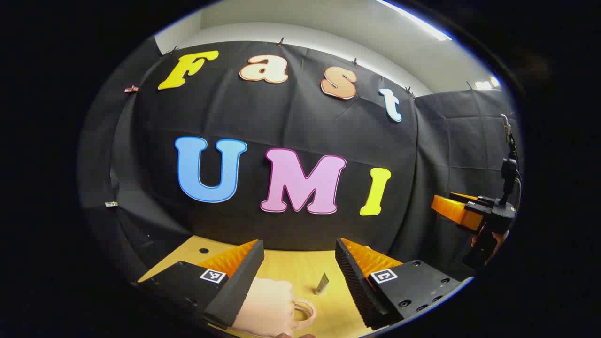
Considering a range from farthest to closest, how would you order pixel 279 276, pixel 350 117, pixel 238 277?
pixel 350 117
pixel 279 276
pixel 238 277

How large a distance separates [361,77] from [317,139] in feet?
1.784

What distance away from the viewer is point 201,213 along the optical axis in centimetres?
60.9

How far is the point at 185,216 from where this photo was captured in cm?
60.6

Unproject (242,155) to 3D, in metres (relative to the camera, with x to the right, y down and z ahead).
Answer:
(-0.241, -0.078, 0.594)

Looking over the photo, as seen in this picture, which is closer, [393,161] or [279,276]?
[279,276]

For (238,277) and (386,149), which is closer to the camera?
(238,277)

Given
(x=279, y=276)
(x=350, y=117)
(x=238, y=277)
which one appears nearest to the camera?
(x=238, y=277)

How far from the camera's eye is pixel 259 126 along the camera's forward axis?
589 millimetres

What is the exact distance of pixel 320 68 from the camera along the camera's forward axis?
24.81 inches

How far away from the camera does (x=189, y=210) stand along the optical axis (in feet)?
1.955

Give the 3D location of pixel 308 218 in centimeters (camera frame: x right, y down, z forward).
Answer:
(4.2, 25.1, 67.4)

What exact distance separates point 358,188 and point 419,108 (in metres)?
0.766

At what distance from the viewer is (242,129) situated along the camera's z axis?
0.577m

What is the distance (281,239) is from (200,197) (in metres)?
0.452

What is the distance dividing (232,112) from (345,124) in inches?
20.42

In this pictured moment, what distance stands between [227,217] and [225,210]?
0.045 meters

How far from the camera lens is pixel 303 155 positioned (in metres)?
0.628

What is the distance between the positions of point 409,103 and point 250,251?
1.113 meters

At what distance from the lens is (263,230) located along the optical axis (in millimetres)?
663

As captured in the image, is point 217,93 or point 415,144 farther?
point 415,144

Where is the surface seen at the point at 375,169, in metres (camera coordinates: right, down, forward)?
(0.387, -0.011, 0.696)

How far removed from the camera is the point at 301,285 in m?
0.455
